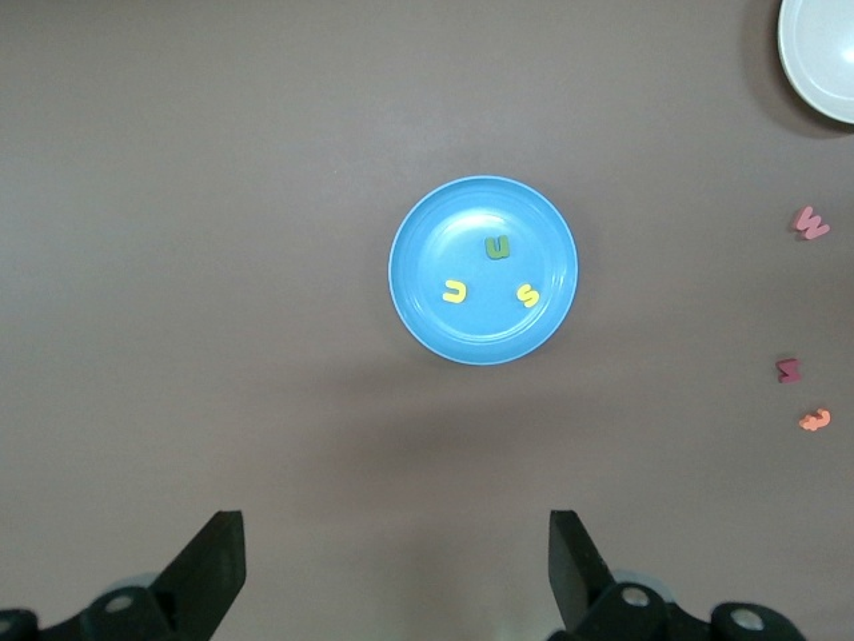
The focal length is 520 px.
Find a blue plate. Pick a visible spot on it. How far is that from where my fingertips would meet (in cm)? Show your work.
Where the fingertips would meet: pixel (398, 522), depth ≈ 16.4 cm
Blue plate: pixel (485, 259), depth ≈ 55.8 cm
Forward = object depth - fingertip depth = 55.8 - 16.4 = 39.4 cm
Right of the fingertips ≈ 6.8 cm
Down from the fingertips ≈ -13.4 cm
Distance = √(forward² + right² + down²) = √(39.4² + 6.8² + (-13.4)²) = 42.2 cm
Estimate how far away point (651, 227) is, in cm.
55.2
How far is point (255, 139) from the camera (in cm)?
54.6
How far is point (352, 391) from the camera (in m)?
0.591
